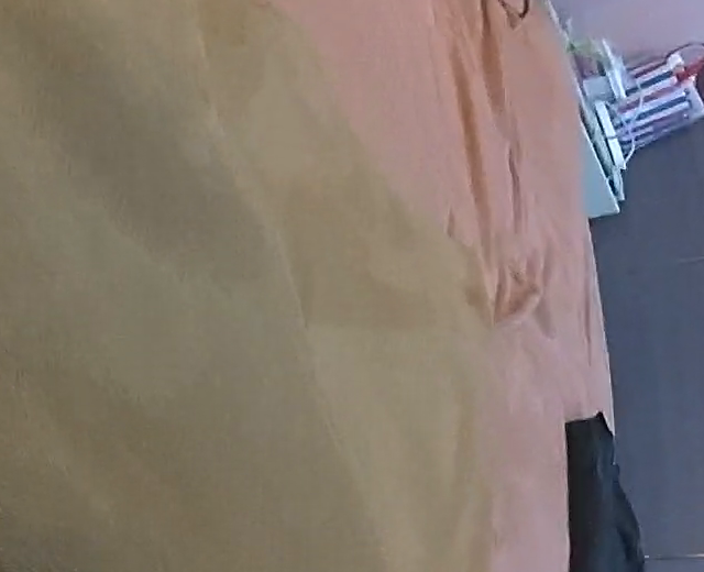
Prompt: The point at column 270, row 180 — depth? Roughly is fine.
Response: About 8 inches

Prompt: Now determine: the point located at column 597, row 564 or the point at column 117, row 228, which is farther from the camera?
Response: The point located at column 597, row 564

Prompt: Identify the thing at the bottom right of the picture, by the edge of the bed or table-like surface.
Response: It is a piece of black, fabric-like material.

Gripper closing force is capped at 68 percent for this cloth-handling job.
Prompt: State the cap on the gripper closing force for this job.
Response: The gripper closing force is capped at 68 percent.

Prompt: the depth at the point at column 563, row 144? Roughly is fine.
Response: About 27 inches

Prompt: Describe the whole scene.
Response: A large tan or khaki cloth fills the left side of the view, lying over a wrinkled pink-orange cloth. To the right are a grey tiled floor, a dark piece of material at the lower edge, and a pale surface with cables and striped items in the upper corner.

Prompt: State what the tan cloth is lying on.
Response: A pink-orange cloth

